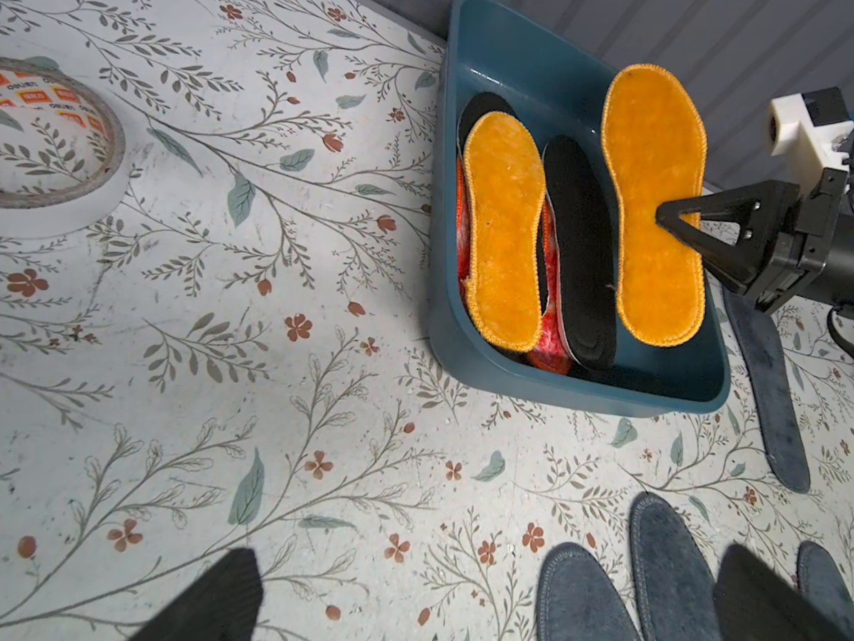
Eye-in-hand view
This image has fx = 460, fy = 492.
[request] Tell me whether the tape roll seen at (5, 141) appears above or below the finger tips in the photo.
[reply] Above.
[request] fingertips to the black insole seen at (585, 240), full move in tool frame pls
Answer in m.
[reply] Right: 0.088 metres; down: 0.048 metres; forward: 0.330 metres.
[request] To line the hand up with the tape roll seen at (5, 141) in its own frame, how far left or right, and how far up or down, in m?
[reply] Left: 0.259 metres; up: 0.050 metres.
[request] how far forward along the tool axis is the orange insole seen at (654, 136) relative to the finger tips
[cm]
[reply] 32.7 centimetres.
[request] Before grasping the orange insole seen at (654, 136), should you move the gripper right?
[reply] Yes.
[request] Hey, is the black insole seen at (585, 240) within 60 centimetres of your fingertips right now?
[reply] Yes.
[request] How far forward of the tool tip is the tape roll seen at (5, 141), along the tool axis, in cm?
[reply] 19.8 centimetres.
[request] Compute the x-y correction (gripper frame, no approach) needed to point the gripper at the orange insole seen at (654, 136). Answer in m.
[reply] Right: 0.135 metres; up: 0.034 metres.
